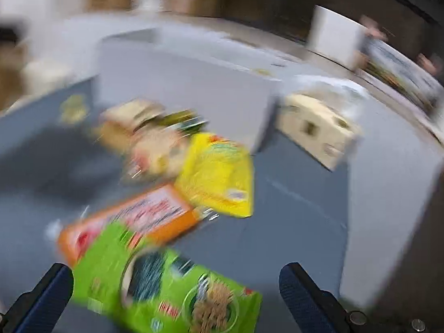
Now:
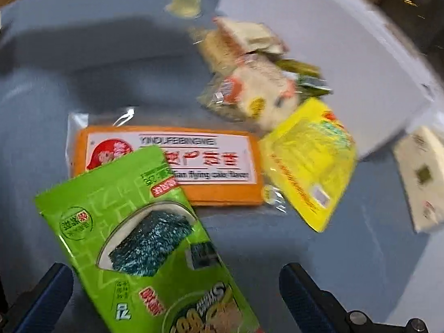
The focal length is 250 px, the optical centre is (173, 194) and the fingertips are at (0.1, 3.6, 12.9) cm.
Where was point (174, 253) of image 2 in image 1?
[164, 273]
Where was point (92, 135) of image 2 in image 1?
[71, 232]
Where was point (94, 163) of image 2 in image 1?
[83, 248]
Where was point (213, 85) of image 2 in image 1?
[125, 165]
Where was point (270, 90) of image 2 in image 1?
[164, 146]
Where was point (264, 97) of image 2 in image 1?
[162, 154]
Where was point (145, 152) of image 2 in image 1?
[111, 227]
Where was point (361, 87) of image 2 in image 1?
[226, 105]
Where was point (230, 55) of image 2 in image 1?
[125, 137]
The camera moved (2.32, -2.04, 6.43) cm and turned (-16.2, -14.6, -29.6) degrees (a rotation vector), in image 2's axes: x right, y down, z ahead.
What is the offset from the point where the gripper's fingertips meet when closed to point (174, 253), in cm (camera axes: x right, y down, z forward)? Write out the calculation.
Same point in image 1: (164, 273)
Lens distortion: small
Corrected for the turn = (164, 273) rotated by (16.2, 14.6, 29.6) degrees = (206, 205)
Parallax in y = 205 − 253 = -48 px
Pixels from centre = 205 − 194 = 11 px
Depth = (focal length × move down − pixels from centre × move ahead) ÷ parallax = (250 × (-2.04) − 11 × 6.43) ÷ (-48) = (-510 − 70.73) ÷ (-48) = -580.73 ÷ (-48) = 12.1 cm
Right of the camera = (x − centre x) × depth ÷ focal length = (174 − 173) × 12.1 ÷ 250 = 0.0 cm
Down from the camera = (y − centre y) × depth ÷ focal length = (253 − 194) × 12.1 ÷ 250 = 2.9 cm
From the fingertips = (right, down, depth) − fingertips = (0.0, 2.9, 12.1) − (0.1, 3.6, 12.9) = (-0.1, -0.7, -0.8) cm
Between the fingers? yes
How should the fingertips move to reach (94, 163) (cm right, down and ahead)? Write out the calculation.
Same point in image 1: (83, 248)
Lens distortion: too large to triangulate
Depth ≈ 14.0 cm
Right of the camera ≈ -4.6 cm
Down from the camera ≈ -1.8 cm
From the fingertips = (right, down, depth) − fingertips = (-4.6, -1.8, 14.0) − (0.1, 3.6, 12.9) = (-4.7, -5.4, 1.1) cm
Between the fingers? no
